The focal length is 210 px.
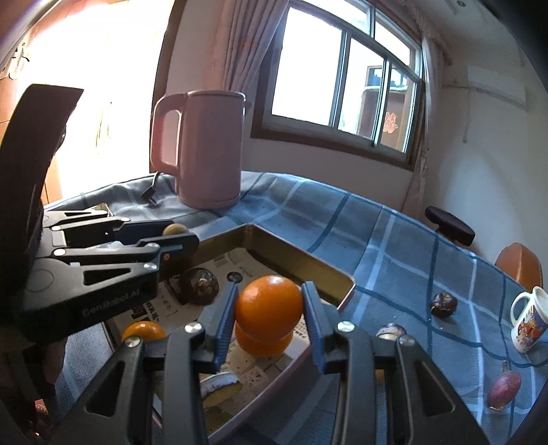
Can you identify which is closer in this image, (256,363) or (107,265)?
(107,265)

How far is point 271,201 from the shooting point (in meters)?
0.43

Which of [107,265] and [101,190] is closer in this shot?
[107,265]

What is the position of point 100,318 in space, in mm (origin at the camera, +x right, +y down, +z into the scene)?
(-71, 36, 63)

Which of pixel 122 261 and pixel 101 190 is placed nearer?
pixel 122 261

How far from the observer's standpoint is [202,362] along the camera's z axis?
6.3cm

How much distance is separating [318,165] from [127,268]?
56.22 inches

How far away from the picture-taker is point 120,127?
82.0 centimetres

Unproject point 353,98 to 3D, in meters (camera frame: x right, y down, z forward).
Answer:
(0.684, -1.075, 1.302)

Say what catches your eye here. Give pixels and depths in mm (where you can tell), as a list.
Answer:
- tray (308, 262): 222 mm
- brown fruit (174, 228): 159 mm
- dark glossy fruit (202, 285): 184 mm
- mug (528, 323)

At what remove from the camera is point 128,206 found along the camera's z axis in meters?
0.34

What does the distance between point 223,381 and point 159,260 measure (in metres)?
0.08

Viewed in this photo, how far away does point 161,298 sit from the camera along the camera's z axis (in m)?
0.18

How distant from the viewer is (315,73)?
1084 mm

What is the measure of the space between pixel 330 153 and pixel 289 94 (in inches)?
19.68

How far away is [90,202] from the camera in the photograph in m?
0.31

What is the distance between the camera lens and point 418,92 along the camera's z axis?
140.3cm

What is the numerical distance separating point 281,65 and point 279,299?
137.7 cm
